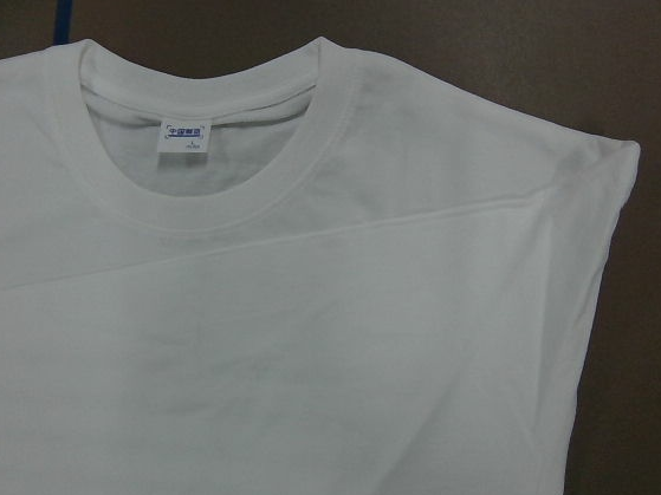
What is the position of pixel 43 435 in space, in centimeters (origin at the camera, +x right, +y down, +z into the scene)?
(-16.9, 11.1, 32.3)

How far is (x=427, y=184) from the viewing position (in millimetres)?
320

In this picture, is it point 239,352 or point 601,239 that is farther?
point 239,352

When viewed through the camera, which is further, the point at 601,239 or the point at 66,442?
the point at 66,442

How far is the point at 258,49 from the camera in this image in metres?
0.337

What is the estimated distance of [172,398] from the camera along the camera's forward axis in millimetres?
320

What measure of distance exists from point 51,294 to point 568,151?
1.041ft

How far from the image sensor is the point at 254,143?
331 mm

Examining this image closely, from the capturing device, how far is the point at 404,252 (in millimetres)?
317

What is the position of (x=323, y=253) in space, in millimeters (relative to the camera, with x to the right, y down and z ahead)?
(-4, 3, 321)

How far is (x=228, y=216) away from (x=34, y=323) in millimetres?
134

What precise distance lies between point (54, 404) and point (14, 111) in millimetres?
185

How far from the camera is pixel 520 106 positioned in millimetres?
321

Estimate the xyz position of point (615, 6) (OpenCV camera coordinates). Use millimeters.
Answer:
(169, -143, 320)

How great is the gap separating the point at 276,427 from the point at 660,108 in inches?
11.29

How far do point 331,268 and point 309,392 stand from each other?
72 mm

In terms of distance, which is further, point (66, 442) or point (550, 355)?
point (66, 442)

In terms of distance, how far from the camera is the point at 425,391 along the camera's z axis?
30.6 centimetres

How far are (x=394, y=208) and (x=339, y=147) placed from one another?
0.049 meters

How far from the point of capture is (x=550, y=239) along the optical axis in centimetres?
30.5

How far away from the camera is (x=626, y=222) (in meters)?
0.311
